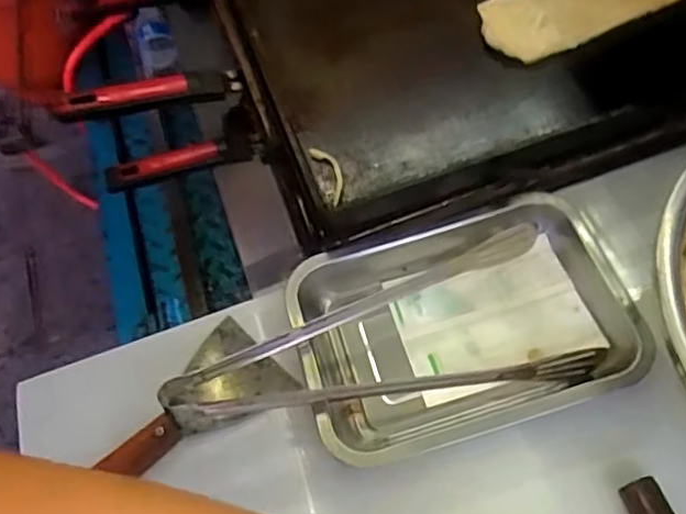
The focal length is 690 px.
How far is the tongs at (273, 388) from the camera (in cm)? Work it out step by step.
Edges: (158, 401), (606, 347)
True span ≈ 35.1 cm
Span in the image = √((606 − 158)² + (401 − 347)²) = 451 px
Depth = focal length × true span / span in the image = 690 × 35.1 / 451 = 53.7 cm
